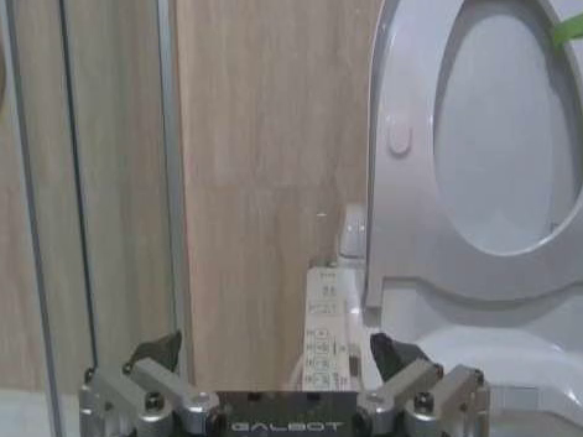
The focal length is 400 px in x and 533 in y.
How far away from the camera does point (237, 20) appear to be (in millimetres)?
946

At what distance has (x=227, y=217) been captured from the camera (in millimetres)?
1020

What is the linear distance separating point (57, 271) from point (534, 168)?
744 mm

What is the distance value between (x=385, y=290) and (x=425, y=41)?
0.295m

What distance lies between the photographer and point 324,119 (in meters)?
0.960

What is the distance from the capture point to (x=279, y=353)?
106.8cm

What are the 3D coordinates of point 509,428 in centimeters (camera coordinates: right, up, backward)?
(34.0, -24.8, -65.8)

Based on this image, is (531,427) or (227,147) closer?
(531,427)

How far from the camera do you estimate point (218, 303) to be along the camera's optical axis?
1.050 meters

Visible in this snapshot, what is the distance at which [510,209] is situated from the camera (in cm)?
65.6

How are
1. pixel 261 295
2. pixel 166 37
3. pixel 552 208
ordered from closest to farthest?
pixel 552 208
pixel 166 37
pixel 261 295

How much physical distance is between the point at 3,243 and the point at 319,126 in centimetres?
87.3

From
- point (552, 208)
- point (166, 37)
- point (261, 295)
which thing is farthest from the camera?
point (261, 295)

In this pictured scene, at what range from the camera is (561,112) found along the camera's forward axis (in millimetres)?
629

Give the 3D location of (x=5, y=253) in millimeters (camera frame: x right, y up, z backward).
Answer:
(-778, -70, -1031)

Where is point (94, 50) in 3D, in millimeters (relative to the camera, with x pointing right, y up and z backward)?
(-346, 221, -677)

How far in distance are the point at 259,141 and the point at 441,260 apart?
0.508m

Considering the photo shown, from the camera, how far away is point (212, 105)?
0.983m

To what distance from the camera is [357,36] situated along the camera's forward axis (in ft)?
3.055

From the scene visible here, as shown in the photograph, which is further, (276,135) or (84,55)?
(276,135)

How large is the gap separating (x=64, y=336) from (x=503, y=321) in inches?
27.13

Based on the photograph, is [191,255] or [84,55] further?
[191,255]

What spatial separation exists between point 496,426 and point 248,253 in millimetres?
598
